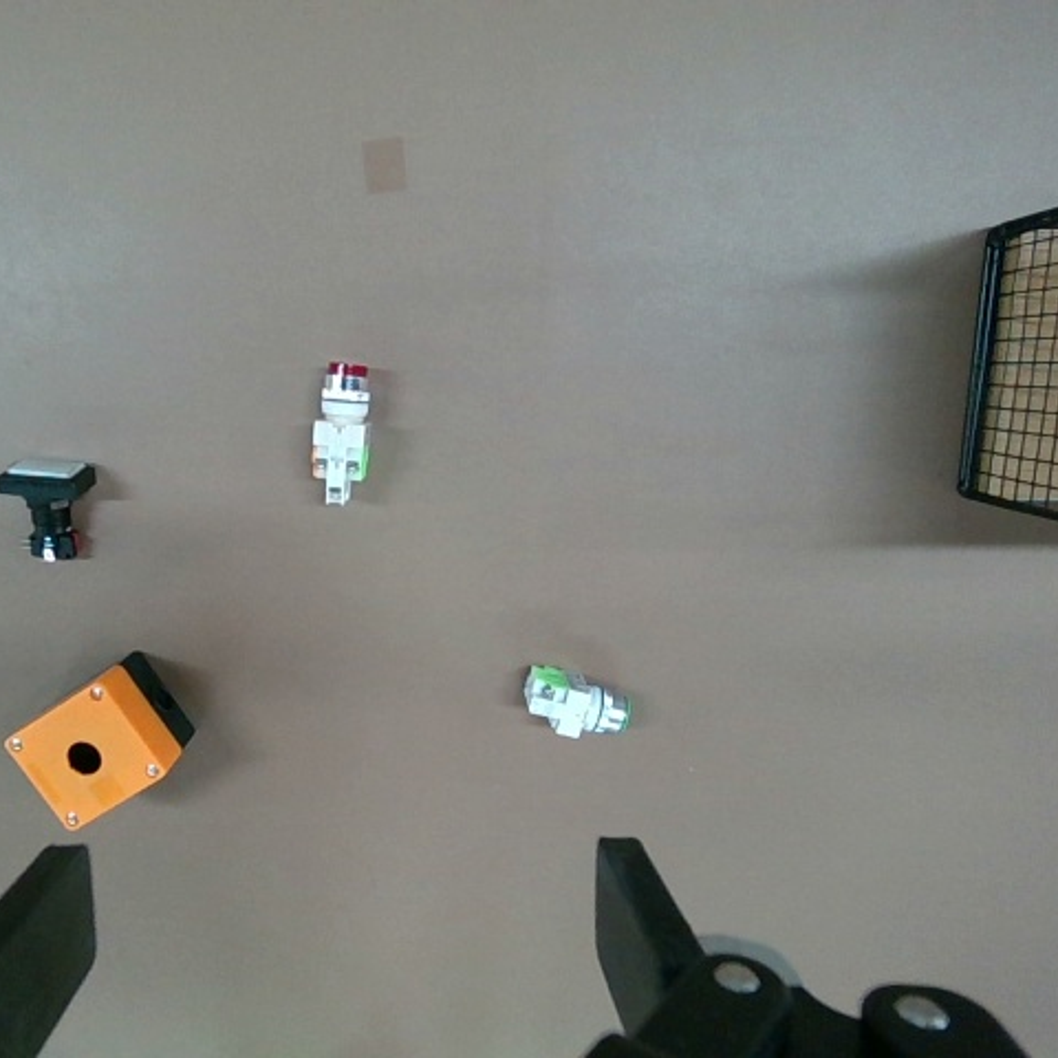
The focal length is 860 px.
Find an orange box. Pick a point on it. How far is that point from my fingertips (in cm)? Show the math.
Where the fingertips would meet: at (350, 861), depth ~ 16.4 cm
Orange box: at (115, 737), depth ~ 51.6 cm
Ahead = object depth - fingertip depth = 51.6 - 16.4 = 35.2 cm
Right of the fingertips ~ -16.4 cm
Down from the fingertips ~ 5.8 cm
Distance = sqrt(ahead**2 + right**2 + down**2) = sqrt(35.2**2 + (-16.4)**2 + 5.8**2) = 39.3 cm
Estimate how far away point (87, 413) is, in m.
0.542
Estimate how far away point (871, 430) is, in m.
0.514
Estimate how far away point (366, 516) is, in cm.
54.5
